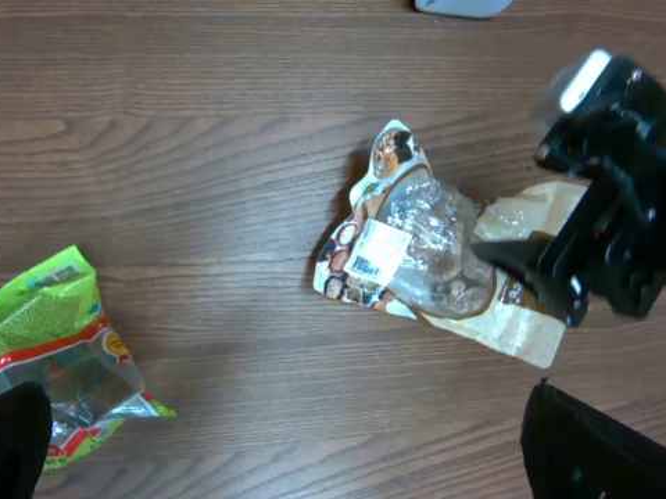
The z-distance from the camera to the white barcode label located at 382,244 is 0.363 m.
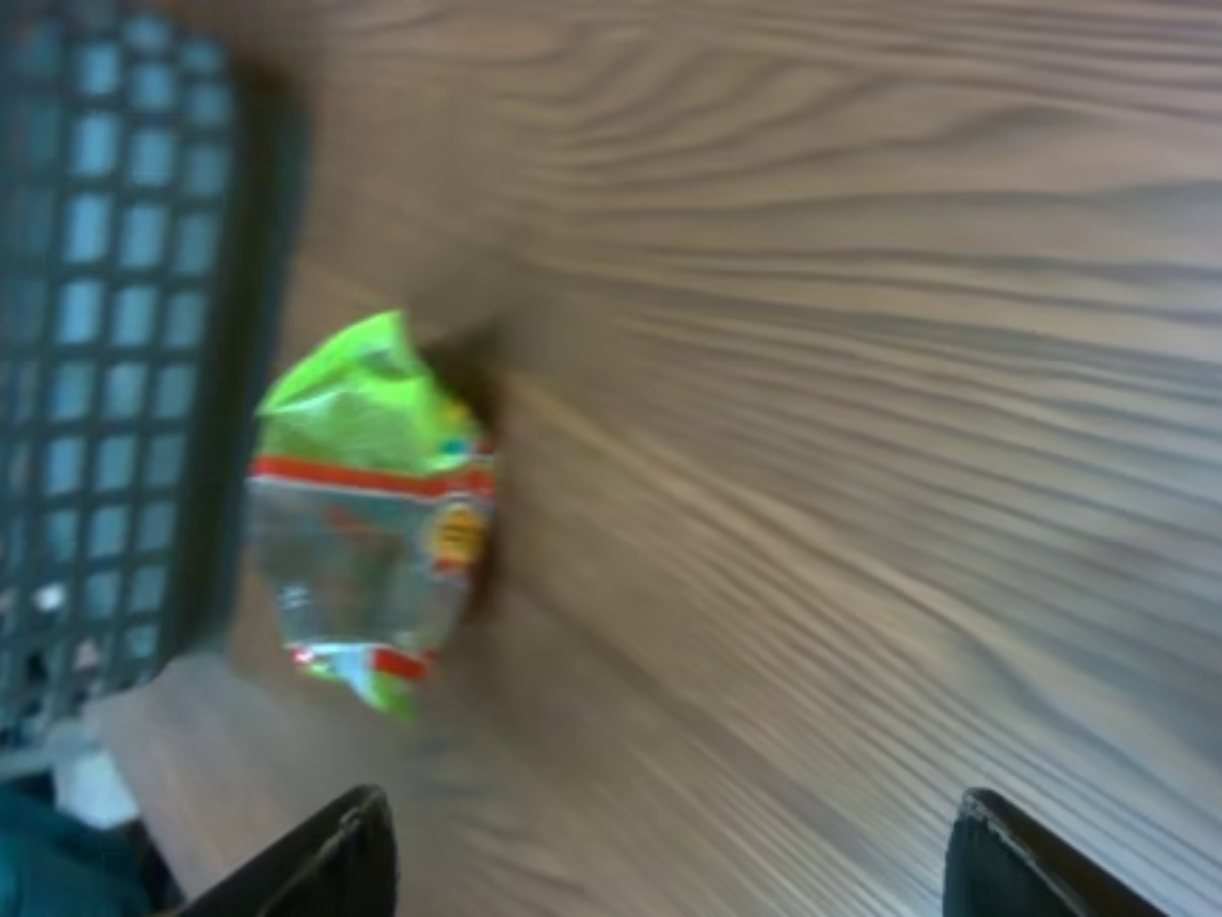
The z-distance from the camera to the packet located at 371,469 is 0.346 m.
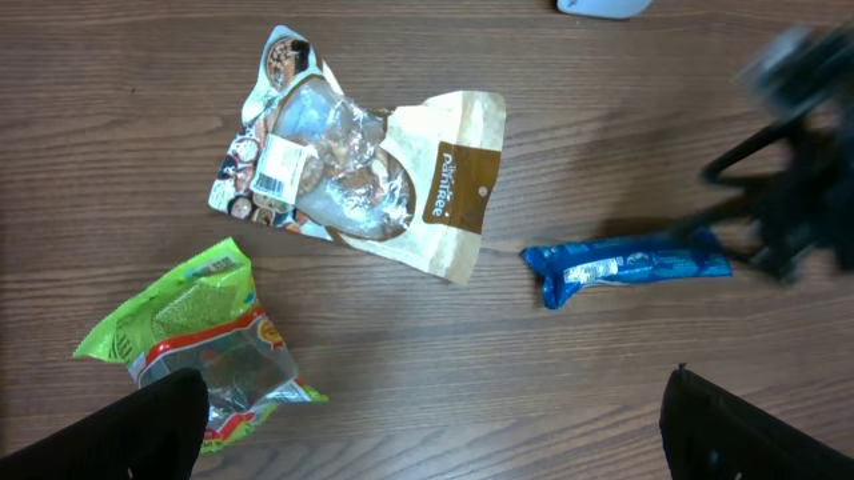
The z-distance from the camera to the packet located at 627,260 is 0.375 m.
